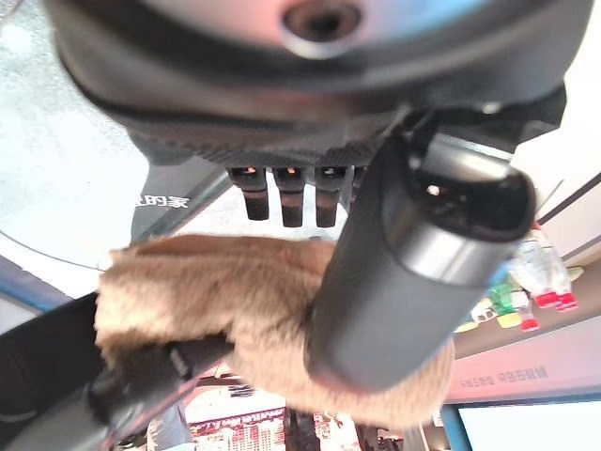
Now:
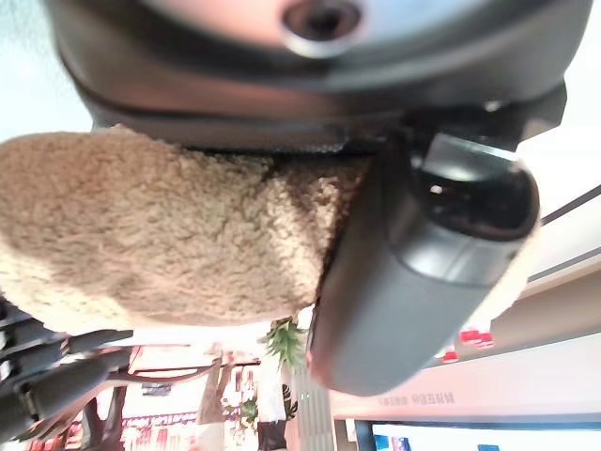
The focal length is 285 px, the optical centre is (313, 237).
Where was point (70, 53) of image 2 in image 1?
on the gripper
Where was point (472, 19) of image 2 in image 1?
on the gripper
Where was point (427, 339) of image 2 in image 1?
on the gripper
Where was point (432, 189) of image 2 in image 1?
moved
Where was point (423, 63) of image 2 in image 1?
on the gripper
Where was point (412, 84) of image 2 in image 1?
on the gripper
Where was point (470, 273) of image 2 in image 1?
on the gripper
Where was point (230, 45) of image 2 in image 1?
on the gripper
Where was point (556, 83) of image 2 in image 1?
on the gripper
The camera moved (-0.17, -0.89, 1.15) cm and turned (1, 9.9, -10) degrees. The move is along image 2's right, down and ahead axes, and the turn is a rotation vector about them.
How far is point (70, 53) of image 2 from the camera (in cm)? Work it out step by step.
In image 1: it moves with the camera, so can't triangulate
Depth ≈ 5.2 cm
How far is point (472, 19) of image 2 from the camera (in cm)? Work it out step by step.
In image 1: it moves with the camera, so can't triangulate
Depth ≈ 4.8 cm
